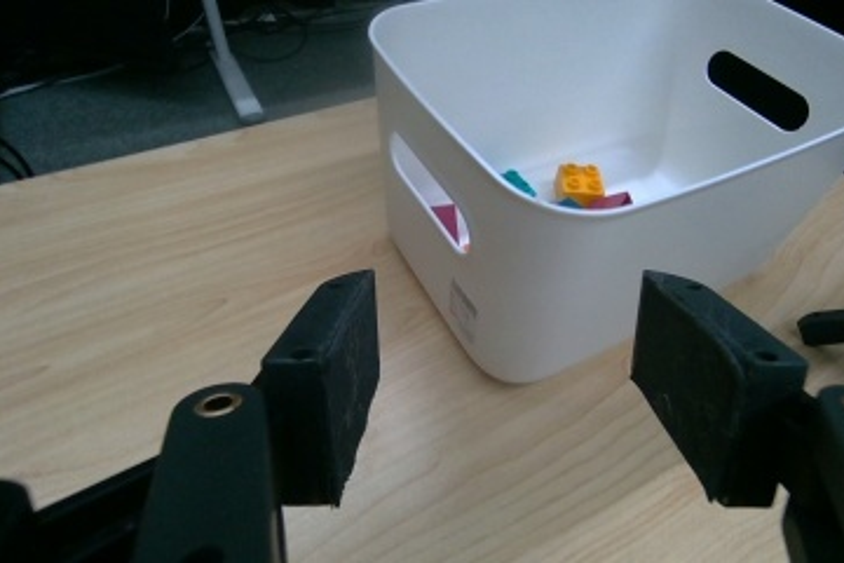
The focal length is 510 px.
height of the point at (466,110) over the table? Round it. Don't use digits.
Eight centimetres.

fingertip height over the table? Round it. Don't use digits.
Eighteen centimetres.

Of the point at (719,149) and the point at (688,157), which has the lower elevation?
The point at (688,157).

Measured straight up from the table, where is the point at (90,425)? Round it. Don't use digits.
Zero centimetres.

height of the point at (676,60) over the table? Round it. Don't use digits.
Nine centimetres.

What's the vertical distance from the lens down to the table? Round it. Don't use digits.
Twenty-seven centimetres.

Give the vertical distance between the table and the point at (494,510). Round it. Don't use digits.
Zero centimetres.

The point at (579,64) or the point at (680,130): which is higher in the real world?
The point at (579,64).

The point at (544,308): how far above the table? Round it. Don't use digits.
Nine centimetres.

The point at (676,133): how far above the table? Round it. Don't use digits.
Four centimetres.

